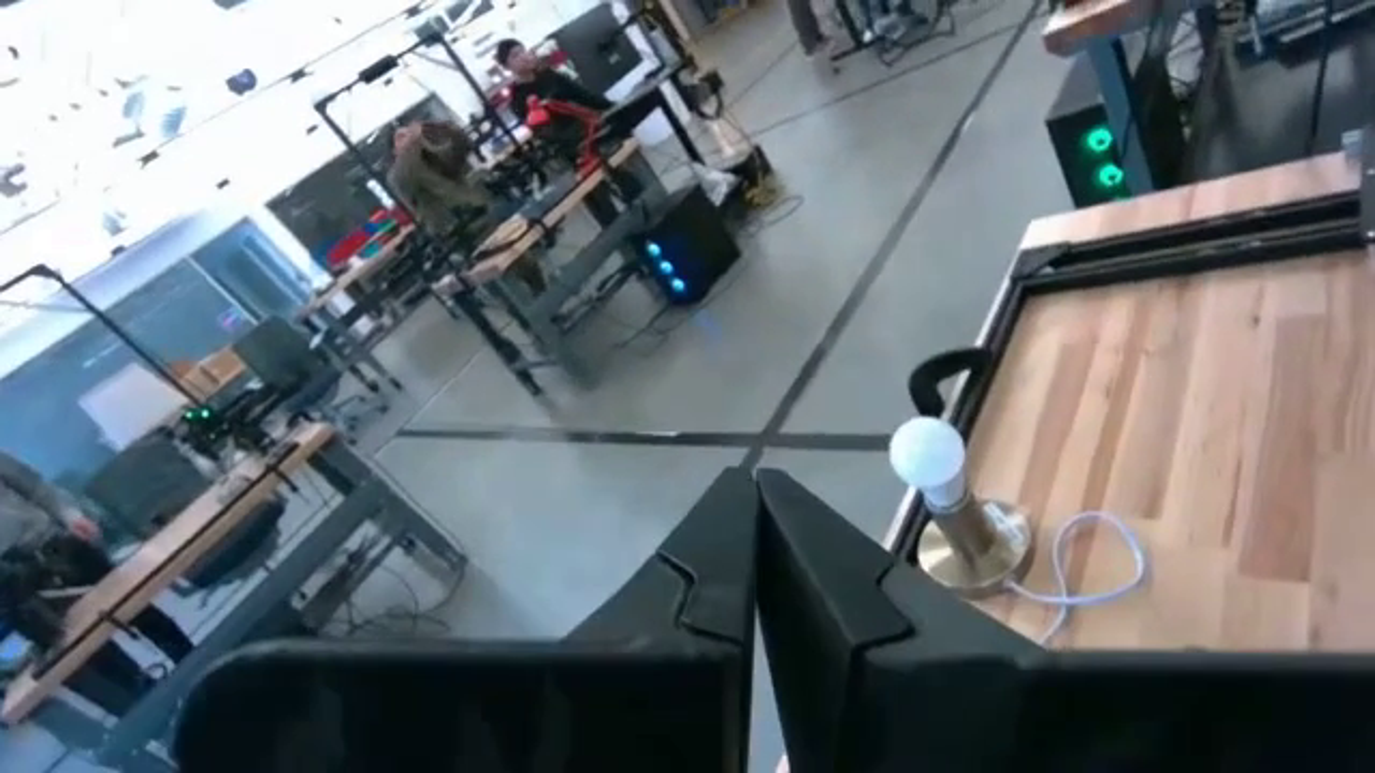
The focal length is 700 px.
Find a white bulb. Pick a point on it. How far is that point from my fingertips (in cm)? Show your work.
Where the fingertips would meet: pixel (756, 514), depth ≈ 11.0 cm
White bulb: pixel (924, 447), depth ≈ 54.8 cm
Forward = object depth - fingertip depth = 54.8 - 11.0 = 43.8 cm
Right of the fingertips ≈ 17.4 cm
Down from the fingertips ≈ 2.4 cm
Straight-line distance = sqrt(forward^2 + right^2 + down^2) = sqrt(43.8^2 + 17.4^2 + 2.4^2) = 47.2 cm
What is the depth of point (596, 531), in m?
2.702
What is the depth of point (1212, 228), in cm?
75.1
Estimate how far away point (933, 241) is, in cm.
299.6
